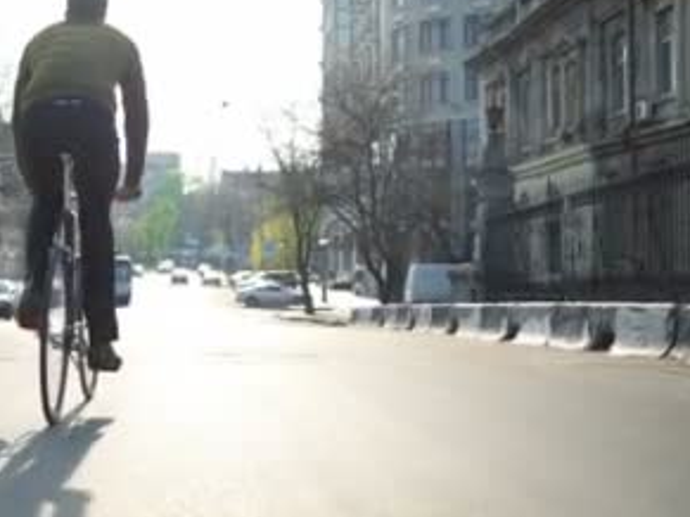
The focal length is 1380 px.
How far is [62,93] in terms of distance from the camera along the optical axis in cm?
653

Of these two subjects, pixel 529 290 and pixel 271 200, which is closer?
pixel 529 290

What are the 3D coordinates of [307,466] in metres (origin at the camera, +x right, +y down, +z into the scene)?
(-0.16, 0.85, 5.67)

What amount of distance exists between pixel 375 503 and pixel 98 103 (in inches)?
105

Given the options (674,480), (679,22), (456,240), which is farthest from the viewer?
(456,240)

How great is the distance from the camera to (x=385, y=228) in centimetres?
4650

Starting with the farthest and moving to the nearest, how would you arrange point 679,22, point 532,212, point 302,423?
point 679,22
point 532,212
point 302,423

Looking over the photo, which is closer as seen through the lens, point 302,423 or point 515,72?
point 302,423

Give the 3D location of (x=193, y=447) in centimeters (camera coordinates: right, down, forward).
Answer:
(-68, 84, 615)

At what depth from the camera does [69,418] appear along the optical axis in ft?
23.3

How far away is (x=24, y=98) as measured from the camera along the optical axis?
659 cm

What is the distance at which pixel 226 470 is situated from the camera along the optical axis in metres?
5.49

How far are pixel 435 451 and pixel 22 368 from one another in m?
5.31

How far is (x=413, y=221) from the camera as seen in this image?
158 ft

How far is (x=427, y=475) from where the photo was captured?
5515mm

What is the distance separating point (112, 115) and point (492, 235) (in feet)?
67.2

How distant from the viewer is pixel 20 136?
6589 mm

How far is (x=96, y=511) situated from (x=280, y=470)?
109 centimetres

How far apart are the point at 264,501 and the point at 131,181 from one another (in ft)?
9.54

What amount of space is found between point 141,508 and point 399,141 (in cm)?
4258

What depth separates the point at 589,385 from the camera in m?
10.3

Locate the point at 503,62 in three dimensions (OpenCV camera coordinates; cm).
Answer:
(540, -670, 4817)

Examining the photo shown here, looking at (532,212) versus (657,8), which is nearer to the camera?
(532,212)
